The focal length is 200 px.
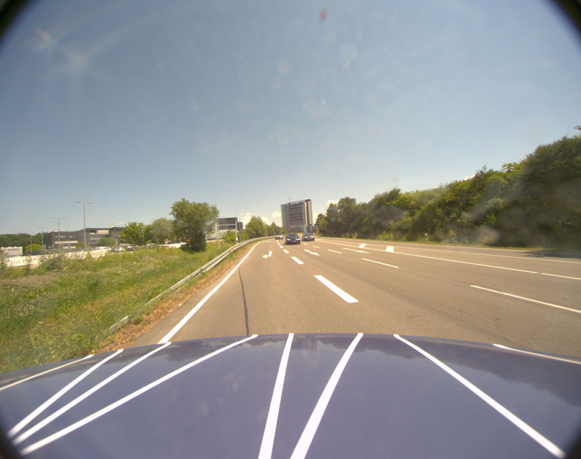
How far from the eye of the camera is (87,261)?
14.0m

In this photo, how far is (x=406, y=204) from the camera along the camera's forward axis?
31.1m

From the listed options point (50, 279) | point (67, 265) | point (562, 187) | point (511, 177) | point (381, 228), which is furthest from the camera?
point (381, 228)

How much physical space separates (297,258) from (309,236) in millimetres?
23756

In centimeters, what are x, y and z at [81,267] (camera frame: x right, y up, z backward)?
(-1322, -225, -1280)

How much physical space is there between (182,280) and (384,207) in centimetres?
3478

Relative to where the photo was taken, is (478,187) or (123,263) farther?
(478,187)

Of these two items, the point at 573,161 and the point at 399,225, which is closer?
the point at 573,161

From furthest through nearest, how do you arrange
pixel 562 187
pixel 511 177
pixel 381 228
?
pixel 381 228, pixel 511 177, pixel 562 187

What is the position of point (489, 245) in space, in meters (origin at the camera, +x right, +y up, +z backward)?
(15.97, -1.12, -16.47)

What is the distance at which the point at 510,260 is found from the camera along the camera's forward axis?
9767mm

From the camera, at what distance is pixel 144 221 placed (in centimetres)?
6505

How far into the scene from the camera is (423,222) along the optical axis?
2481cm

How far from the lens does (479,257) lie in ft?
36.2

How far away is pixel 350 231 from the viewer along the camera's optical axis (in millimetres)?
48108

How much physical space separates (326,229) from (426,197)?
45334mm

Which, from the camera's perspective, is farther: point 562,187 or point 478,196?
point 478,196

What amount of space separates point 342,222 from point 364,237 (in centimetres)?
1304

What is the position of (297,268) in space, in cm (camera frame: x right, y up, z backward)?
(28, -171, -963)

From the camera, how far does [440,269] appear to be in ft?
27.1

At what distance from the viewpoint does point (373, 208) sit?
35618 millimetres

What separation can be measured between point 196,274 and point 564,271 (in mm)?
13240

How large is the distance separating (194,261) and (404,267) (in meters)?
11.2
